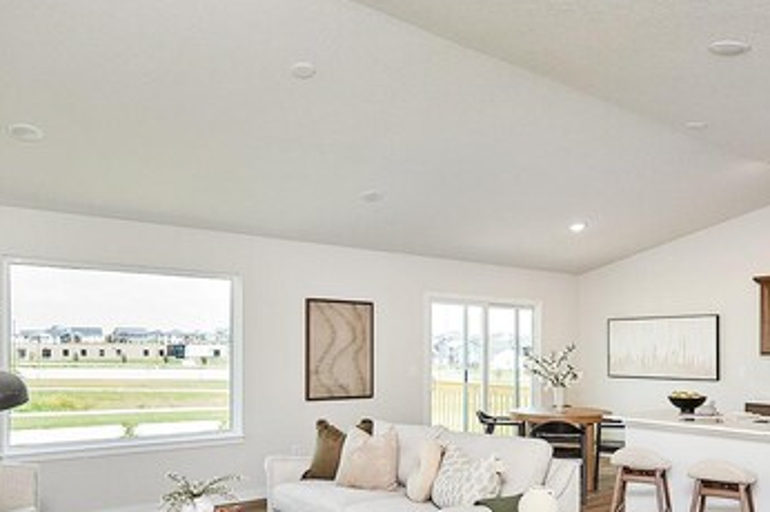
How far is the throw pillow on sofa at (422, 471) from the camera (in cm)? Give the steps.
Endpoints: (434, 439), (413, 501)
Physical size ≈ 39.4 cm
Apparent size = √((434 - 413)² + (501 - 439)²) = 65 px
Focal length ≈ 680 px
Depth = focal length · physical size / apparent size = 680 · 39.4 / 65 = 412.2 cm
